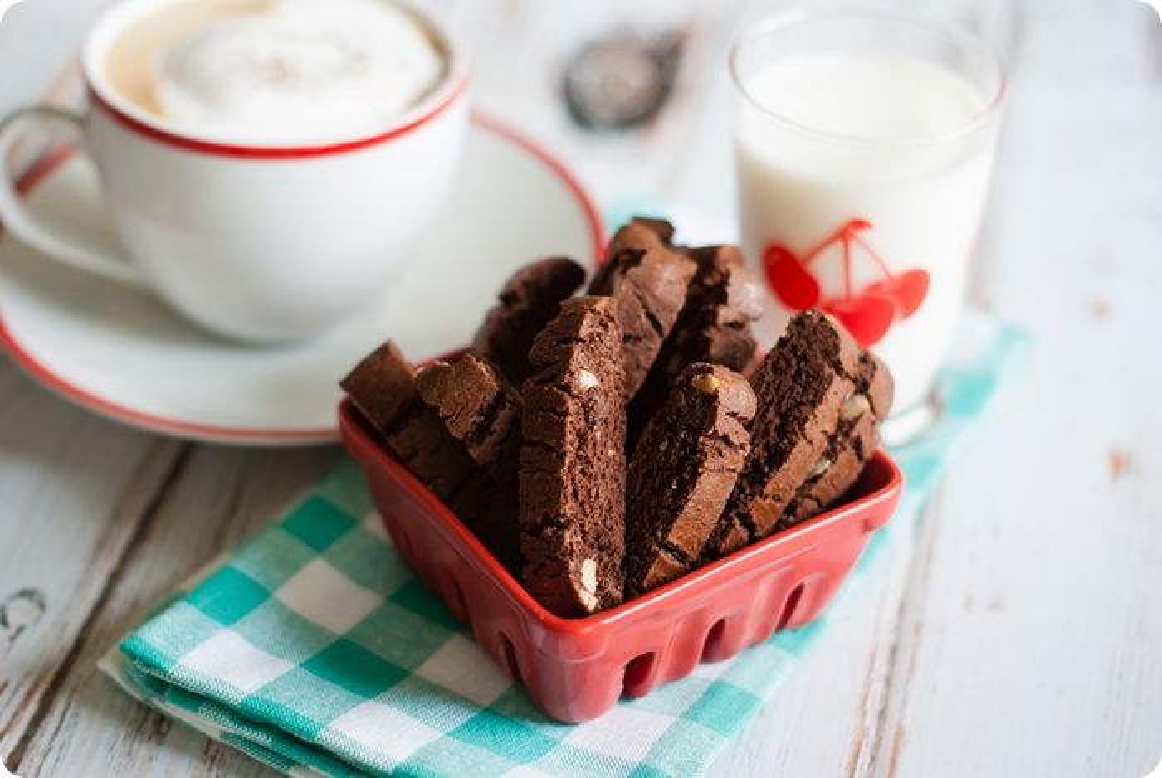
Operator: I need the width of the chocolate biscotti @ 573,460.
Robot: About 0.9 inches.
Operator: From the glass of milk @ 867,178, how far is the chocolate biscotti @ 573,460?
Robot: About 5.3 inches.
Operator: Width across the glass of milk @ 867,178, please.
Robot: About 2.8 inches.
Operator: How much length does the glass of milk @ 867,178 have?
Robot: About 4.7 inches.
